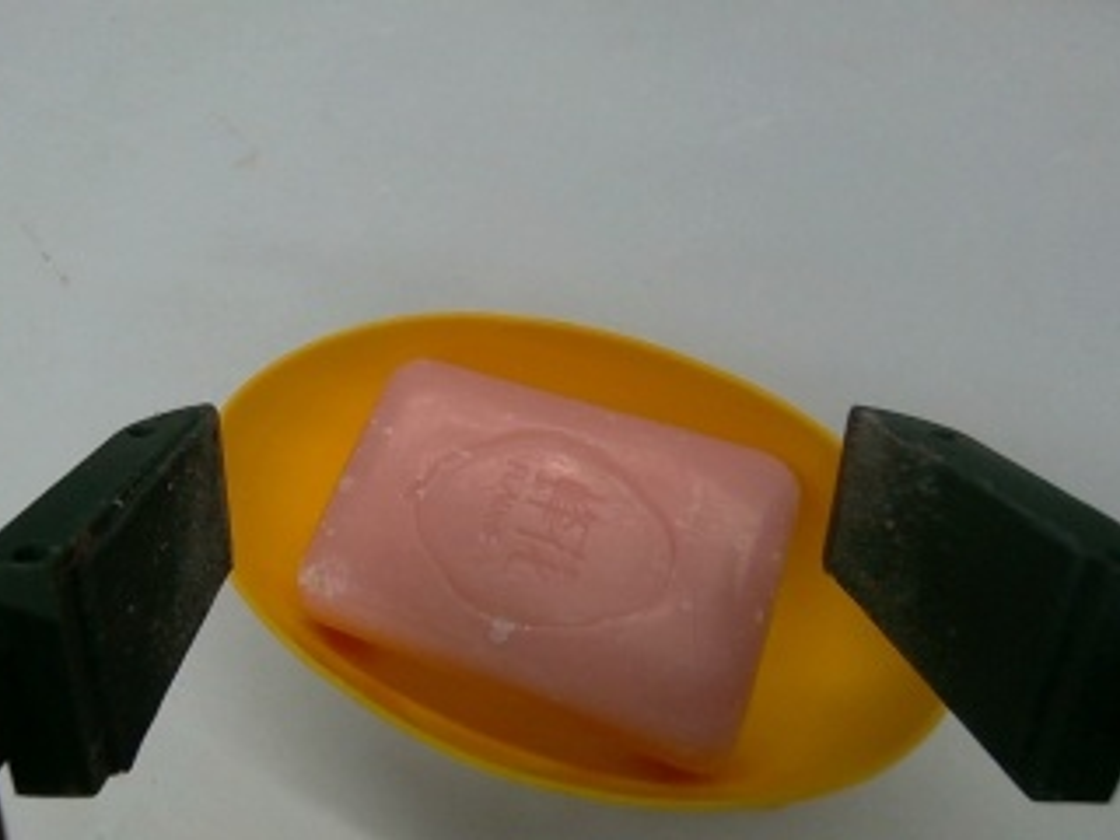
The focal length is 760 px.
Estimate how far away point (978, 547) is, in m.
0.08
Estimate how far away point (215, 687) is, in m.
0.18
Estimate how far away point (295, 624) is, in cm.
12.7
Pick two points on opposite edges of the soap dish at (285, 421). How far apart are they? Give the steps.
Actual size ≈ 7.5 cm
Edges: (535, 782), (633, 342)
Apparent size = sqrt((633 - 535)^2 + (782 - 342)^2) = 451 px
